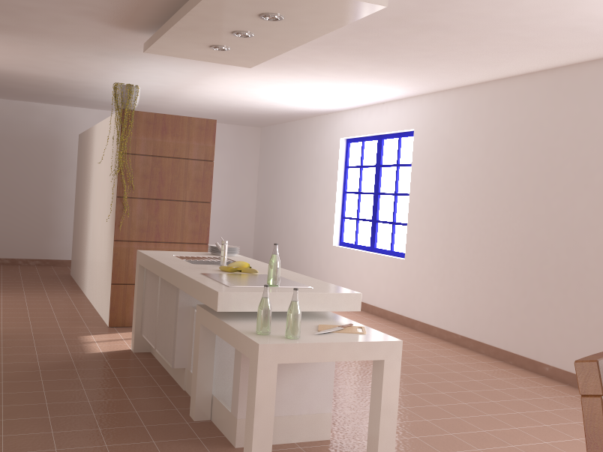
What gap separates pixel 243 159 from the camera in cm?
1145

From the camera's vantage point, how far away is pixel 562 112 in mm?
5400

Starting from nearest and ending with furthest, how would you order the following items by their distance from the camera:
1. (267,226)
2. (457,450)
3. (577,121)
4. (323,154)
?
1. (457,450)
2. (577,121)
3. (323,154)
4. (267,226)

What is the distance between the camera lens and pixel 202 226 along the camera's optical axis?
6.36m

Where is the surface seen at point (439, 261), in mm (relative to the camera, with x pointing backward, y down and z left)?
(-6787, 363, -1391)

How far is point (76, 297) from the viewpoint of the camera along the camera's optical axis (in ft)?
24.6

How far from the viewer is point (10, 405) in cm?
375

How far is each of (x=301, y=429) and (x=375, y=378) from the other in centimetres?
58

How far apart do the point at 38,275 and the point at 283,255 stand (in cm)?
361

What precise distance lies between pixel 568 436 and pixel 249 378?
7.02ft

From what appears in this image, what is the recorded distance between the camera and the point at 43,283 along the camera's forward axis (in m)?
8.38

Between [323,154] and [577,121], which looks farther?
[323,154]

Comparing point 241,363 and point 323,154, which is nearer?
point 241,363

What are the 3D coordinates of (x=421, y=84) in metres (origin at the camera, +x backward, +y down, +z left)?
(-6.55, -1.39, -1.18)

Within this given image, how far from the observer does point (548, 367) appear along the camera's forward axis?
5407mm

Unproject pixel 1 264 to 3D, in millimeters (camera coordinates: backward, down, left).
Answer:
(-9944, 580, 4554)

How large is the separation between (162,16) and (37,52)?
7.02 feet

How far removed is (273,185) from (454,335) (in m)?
5.13

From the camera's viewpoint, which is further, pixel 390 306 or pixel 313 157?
pixel 313 157

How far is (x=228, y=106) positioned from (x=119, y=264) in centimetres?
369

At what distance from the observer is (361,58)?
557 centimetres

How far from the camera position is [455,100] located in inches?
262

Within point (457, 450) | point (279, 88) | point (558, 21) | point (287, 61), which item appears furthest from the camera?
point (279, 88)
